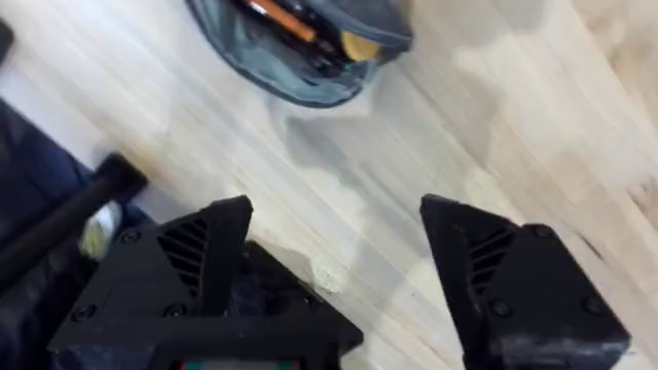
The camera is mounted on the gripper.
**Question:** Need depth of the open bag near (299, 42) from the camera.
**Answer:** 0.300 meters.

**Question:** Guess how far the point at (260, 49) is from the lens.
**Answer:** 0.275 meters.

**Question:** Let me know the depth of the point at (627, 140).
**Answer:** 0.354 meters.

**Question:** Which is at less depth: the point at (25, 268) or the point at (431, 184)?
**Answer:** The point at (25, 268).

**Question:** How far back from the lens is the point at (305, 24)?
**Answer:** 0.292 meters.

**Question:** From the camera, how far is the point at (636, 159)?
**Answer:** 0.362 meters.

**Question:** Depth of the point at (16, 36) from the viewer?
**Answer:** 0.353 meters.

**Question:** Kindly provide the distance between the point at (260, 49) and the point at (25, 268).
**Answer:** 0.241 meters.

